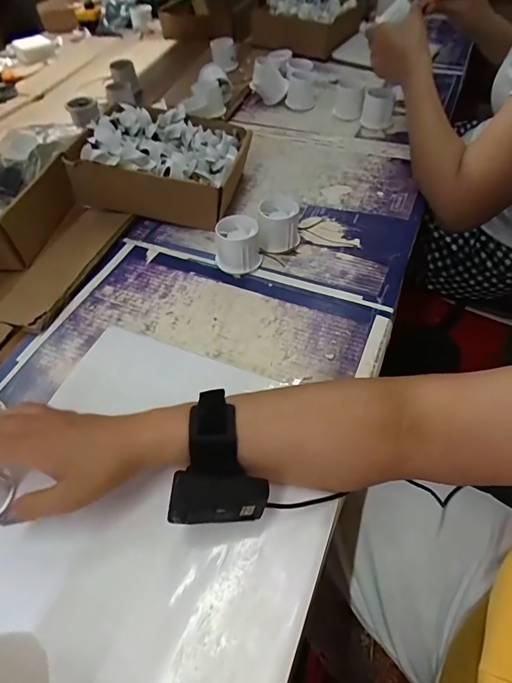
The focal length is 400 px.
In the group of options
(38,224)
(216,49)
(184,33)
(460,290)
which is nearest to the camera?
(38,224)

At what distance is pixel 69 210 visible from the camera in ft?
1.84

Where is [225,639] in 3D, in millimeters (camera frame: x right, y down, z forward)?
(-21, 207, 277)

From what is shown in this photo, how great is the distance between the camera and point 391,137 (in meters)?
0.69

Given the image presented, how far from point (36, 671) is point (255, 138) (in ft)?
2.46

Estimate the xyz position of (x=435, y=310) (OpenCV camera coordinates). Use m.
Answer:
(0.373, -0.064, 0.829)

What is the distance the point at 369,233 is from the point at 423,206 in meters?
0.11

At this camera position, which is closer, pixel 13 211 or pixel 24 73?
pixel 13 211

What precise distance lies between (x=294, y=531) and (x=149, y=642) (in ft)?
0.43

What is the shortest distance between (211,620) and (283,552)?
0.228 feet

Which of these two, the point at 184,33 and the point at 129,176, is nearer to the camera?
the point at 129,176

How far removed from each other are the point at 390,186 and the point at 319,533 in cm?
50.4

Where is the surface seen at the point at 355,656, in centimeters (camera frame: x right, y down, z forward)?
(12.2, 38.5, 48.7)

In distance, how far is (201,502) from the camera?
0.28 m

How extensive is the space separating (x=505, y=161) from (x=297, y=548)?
1.638 feet

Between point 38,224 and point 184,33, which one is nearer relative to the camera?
point 38,224

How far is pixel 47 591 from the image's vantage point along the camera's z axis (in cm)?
29.8

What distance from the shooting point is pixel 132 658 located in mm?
282

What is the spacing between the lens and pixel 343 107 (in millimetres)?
729

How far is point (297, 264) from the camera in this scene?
504 millimetres

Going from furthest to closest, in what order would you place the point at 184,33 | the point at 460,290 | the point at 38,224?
the point at 184,33, the point at 460,290, the point at 38,224

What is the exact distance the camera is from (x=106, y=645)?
0.28m

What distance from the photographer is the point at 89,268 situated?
49.7 centimetres
